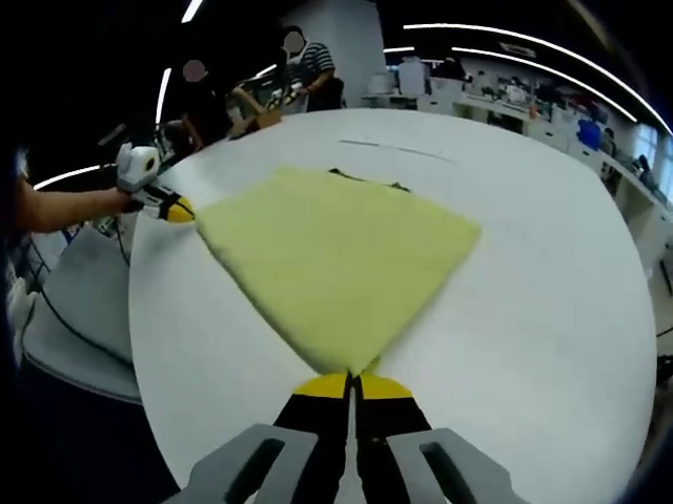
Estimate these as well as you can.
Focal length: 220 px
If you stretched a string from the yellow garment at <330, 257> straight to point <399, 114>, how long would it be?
83.2 cm
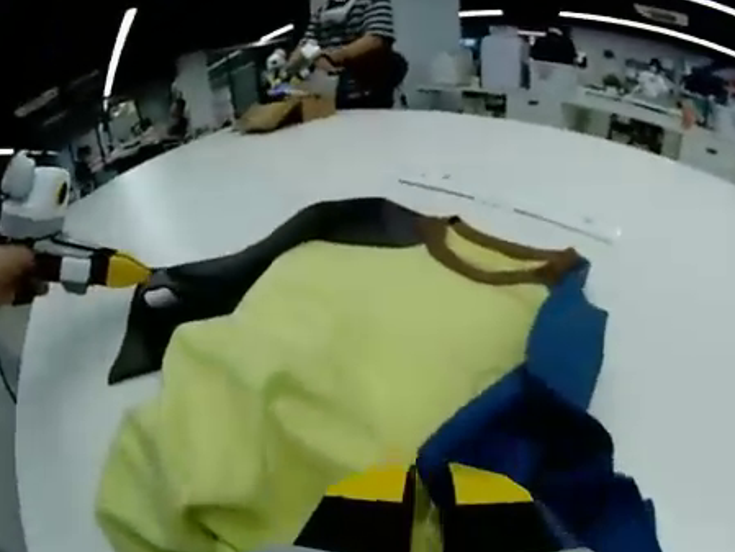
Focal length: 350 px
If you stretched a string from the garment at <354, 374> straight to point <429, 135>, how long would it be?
65.2 cm
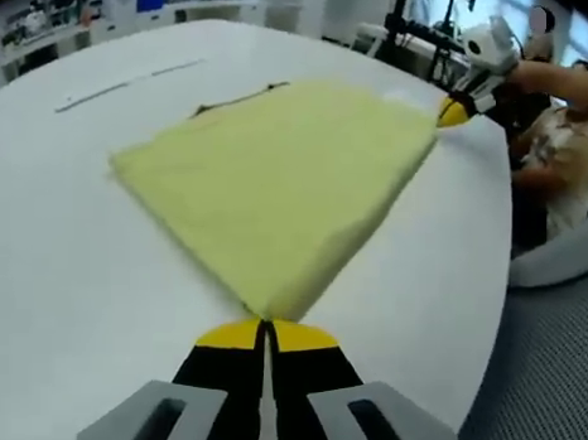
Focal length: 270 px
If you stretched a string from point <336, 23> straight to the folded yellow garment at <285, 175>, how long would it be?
497.0 cm
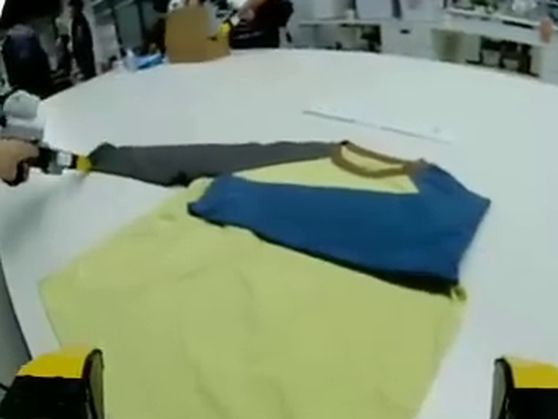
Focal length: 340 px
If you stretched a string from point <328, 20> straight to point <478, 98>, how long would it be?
227.8 cm
